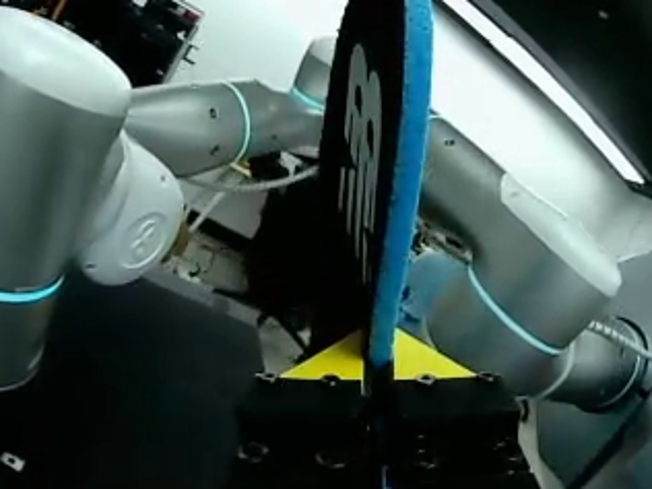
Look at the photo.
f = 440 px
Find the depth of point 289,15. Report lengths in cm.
276.7 cm
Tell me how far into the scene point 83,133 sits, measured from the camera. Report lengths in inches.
6.1 in
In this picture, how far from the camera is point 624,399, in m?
0.431 m
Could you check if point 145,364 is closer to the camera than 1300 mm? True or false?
true
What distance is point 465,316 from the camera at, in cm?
35.5 cm
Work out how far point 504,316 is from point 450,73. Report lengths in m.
3.367 m
